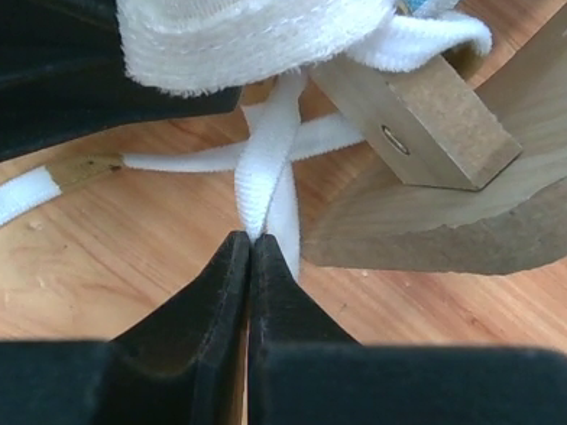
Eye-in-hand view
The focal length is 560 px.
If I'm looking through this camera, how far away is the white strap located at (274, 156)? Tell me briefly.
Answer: The white strap located at (274, 156) has a depth from the camera of 5.6 in.
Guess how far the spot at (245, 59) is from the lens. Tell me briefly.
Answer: The spot at (245, 59) appears at a camera distance of 3.9 in.
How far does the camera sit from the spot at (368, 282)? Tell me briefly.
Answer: In camera coordinates, the spot at (368, 282) has a depth of 9.1 in.
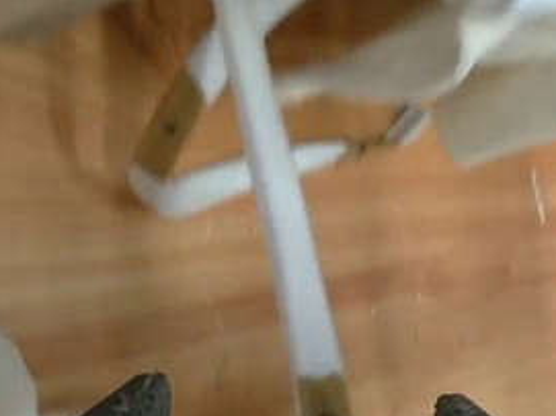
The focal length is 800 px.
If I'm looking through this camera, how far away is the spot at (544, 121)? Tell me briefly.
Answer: The spot at (544, 121) has a depth from the camera of 9.4 in.
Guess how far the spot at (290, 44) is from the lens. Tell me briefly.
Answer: The spot at (290, 44) appears at a camera distance of 11.9 in.
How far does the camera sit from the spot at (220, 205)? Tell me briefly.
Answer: In camera coordinates, the spot at (220, 205) has a depth of 10.9 in.
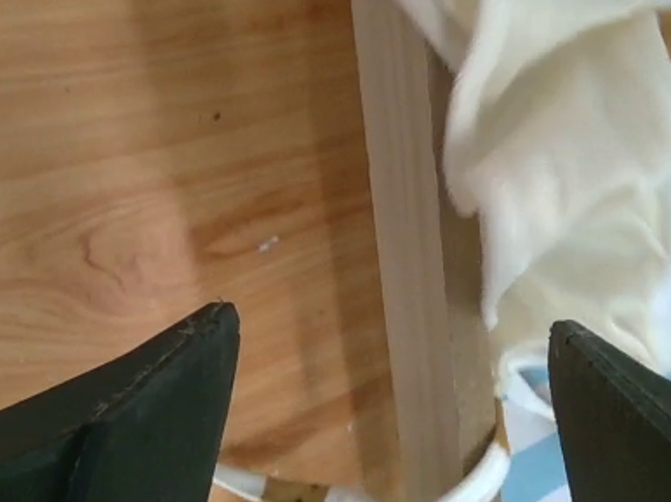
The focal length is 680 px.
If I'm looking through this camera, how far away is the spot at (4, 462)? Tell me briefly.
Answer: The spot at (4, 462) has a depth from the camera of 2.6 in.
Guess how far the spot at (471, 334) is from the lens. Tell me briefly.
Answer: The spot at (471, 334) appears at a camera distance of 7.6 in.
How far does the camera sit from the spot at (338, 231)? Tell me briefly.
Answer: In camera coordinates, the spot at (338, 231) has a depth of 12.0 in.
